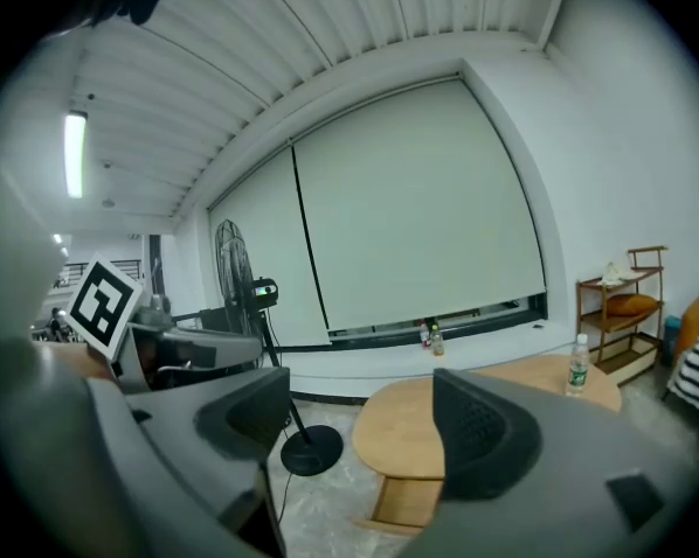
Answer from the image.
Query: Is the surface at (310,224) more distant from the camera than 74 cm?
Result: yes
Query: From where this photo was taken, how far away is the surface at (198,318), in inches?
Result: approximately 50.4 in
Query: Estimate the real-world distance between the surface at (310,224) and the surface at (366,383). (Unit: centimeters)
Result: approximately 138.2 cm
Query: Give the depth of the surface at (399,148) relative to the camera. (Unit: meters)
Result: approximately 1.185 m
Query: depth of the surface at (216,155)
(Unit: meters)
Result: approximately 1.713 m
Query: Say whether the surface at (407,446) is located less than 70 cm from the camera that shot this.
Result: yes
